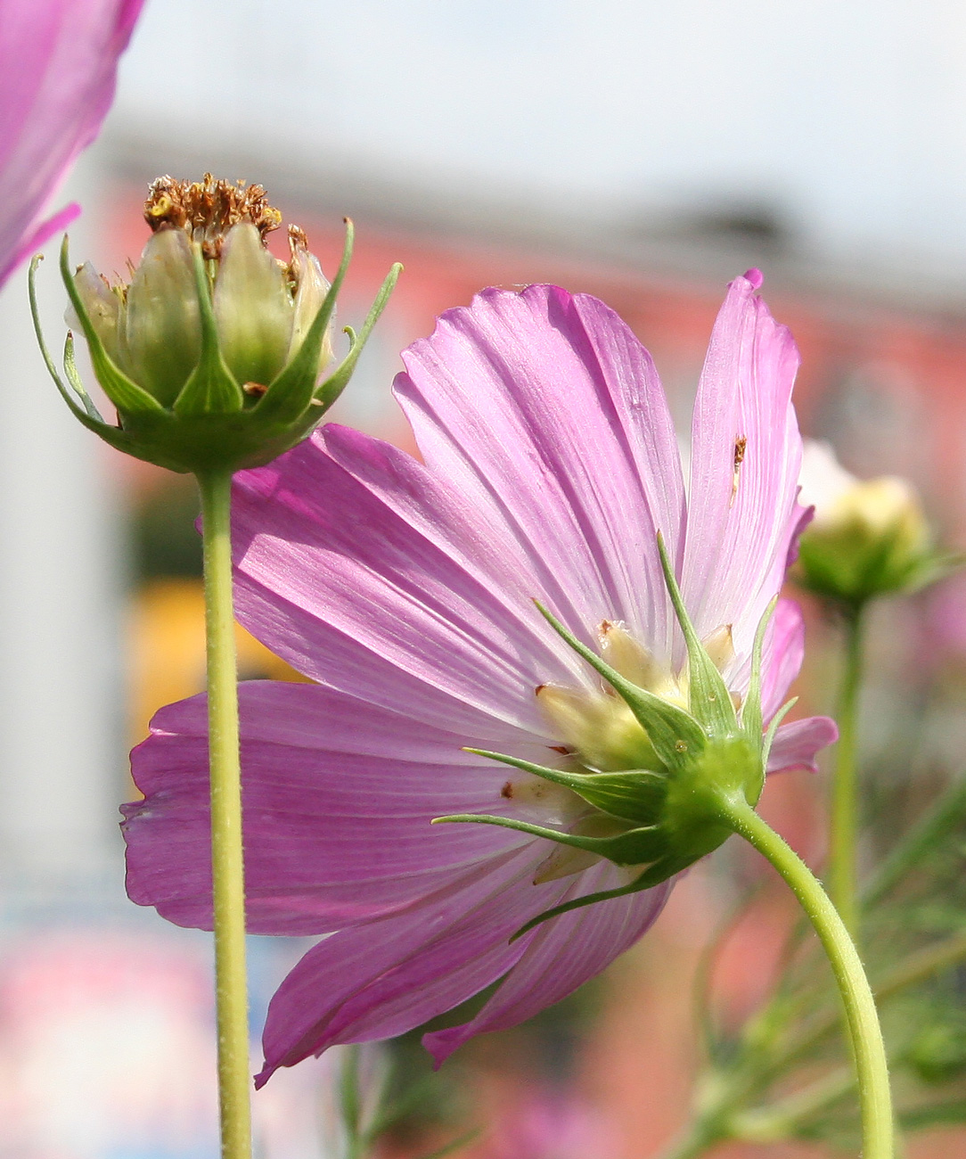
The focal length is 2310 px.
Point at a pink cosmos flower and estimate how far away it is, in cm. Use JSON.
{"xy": [478, 660], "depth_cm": 16.8}
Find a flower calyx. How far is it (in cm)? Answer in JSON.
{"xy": [676, 773], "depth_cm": 16.6}
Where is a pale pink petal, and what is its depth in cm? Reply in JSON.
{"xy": [312, 810], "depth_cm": 16.5}
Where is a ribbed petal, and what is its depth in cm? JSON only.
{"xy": [409, 962], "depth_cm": 16.8}
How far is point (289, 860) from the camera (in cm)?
16.6
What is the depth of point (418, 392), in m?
0.168
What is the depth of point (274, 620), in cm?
16.4
